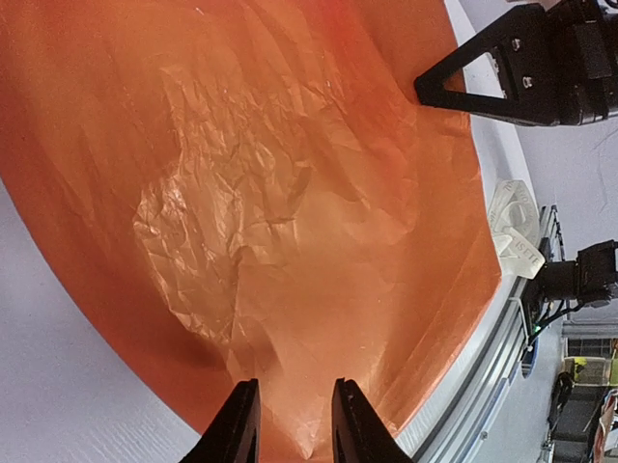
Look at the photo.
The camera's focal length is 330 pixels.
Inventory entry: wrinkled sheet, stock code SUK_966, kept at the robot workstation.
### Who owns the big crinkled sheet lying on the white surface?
The photo can't tell me that.

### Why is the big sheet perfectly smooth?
It isn't; it's creased and wrinkled.

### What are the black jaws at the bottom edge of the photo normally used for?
Gripping and picking things up.

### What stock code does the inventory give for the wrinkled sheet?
The inventory lists the wrinkled sheet under stock code SUK_966.

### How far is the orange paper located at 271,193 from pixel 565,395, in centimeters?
Approx. 82cm.

